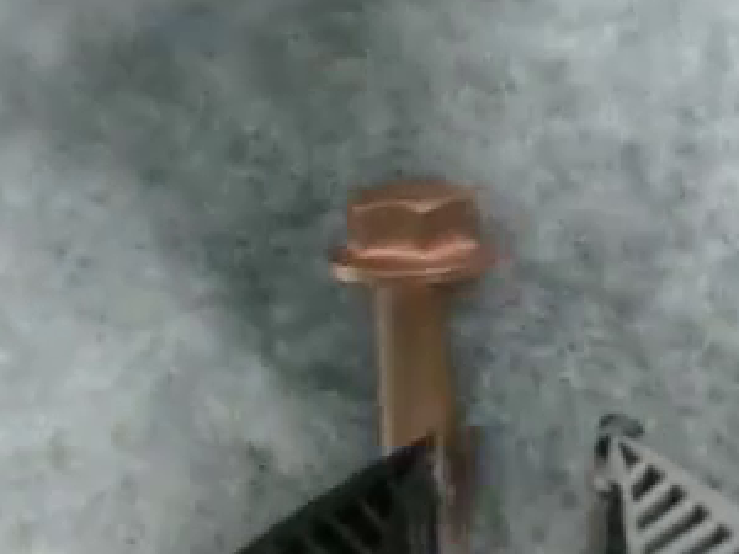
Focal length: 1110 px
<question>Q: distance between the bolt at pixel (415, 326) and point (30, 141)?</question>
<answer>About 6.1 centimeters</answer>
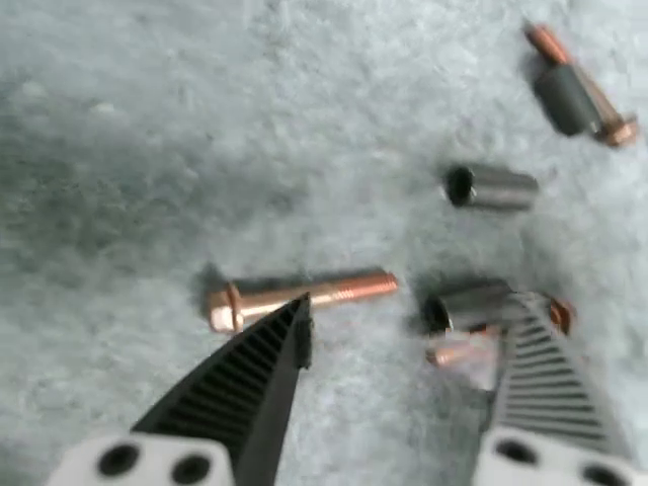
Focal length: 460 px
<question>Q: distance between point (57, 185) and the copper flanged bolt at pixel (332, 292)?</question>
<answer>About 10.0 centimeters</answer>
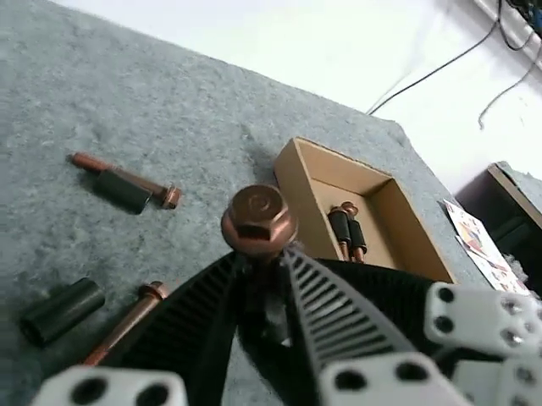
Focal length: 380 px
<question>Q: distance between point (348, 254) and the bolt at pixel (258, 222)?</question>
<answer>About 25.3 centimeters</answer>
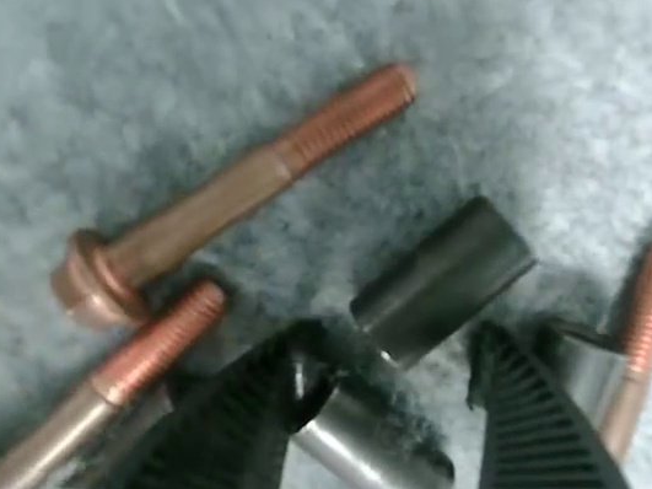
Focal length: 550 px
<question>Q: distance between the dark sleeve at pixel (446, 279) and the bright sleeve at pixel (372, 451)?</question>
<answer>About 3.7 centimeters</answer>
